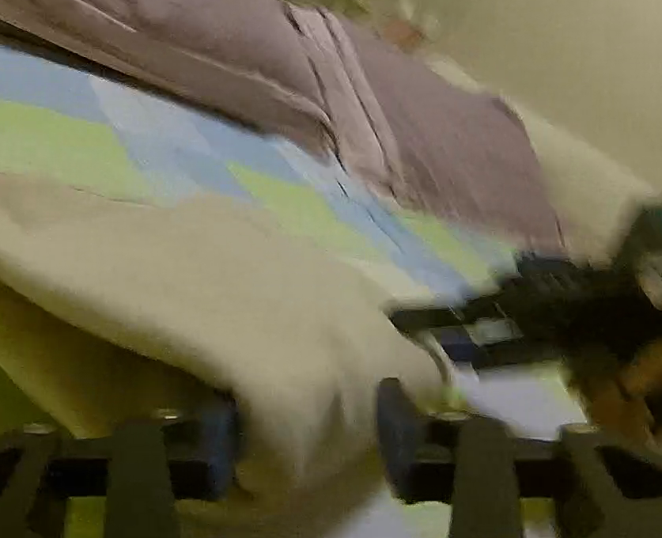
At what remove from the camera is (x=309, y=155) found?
2.849 ft

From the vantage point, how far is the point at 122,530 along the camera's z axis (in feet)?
0.213

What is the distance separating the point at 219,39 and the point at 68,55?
0.223 metres

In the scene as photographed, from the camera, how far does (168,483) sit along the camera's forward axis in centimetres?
7.7

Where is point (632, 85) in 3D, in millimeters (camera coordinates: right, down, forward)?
(921, -551, 1563)

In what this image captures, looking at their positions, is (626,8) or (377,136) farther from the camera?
(626,8)

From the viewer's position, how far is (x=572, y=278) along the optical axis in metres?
0.329

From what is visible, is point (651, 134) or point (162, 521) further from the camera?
point (651, 134)

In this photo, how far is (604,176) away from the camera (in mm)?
1416

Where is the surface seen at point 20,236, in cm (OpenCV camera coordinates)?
(-11.1, -1.1, 19.0)

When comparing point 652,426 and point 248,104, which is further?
point 248,104

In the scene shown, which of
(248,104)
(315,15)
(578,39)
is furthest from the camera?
(578,39)

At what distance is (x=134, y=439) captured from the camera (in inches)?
3.52

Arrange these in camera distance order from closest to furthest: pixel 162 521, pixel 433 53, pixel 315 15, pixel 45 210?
pixel 162 521, pixel 45 210, pixel 315 15, pixel 433 53

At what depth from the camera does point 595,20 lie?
1671 mm

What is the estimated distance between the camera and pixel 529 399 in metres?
0.458

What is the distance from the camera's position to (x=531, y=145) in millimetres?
1421

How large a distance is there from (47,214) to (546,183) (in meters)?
1.457

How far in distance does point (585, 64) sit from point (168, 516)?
194.1 cm

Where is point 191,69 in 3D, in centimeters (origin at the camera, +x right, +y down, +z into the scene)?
(-20.0, -28.7, 79.6)

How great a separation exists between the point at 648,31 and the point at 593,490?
1915mm

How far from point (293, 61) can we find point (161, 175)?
46.6 centimetres

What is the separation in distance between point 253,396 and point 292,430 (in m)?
0.014
